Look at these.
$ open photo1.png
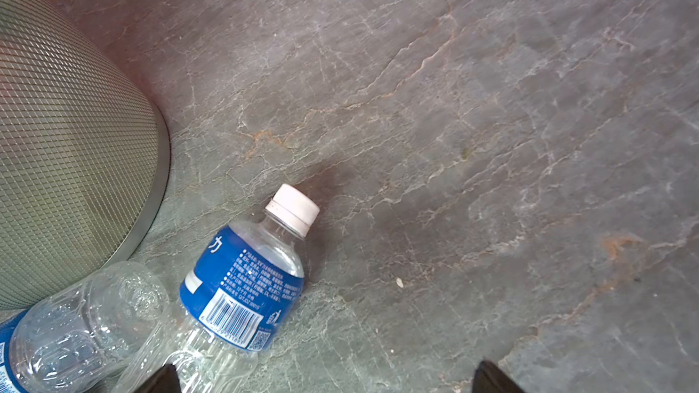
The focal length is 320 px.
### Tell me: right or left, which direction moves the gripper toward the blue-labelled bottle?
left

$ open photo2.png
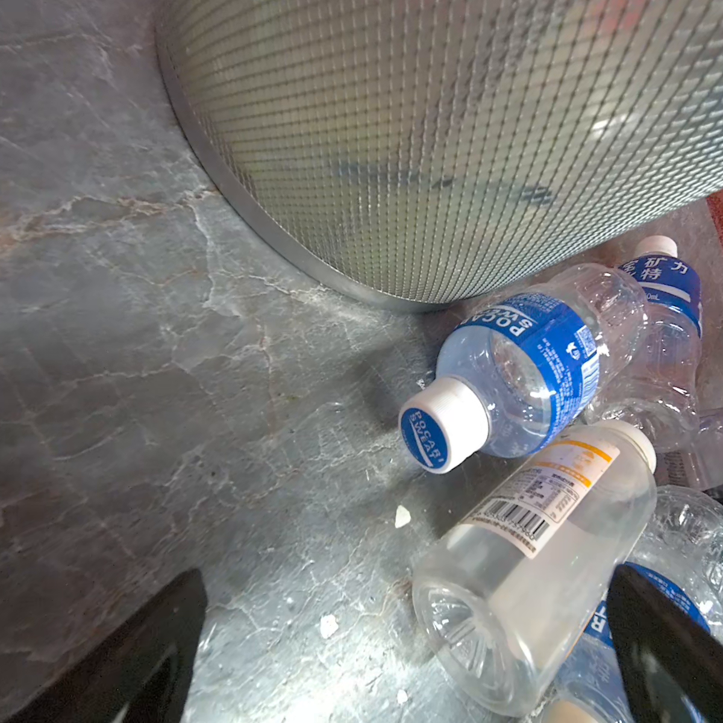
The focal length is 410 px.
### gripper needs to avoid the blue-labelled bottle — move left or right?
left

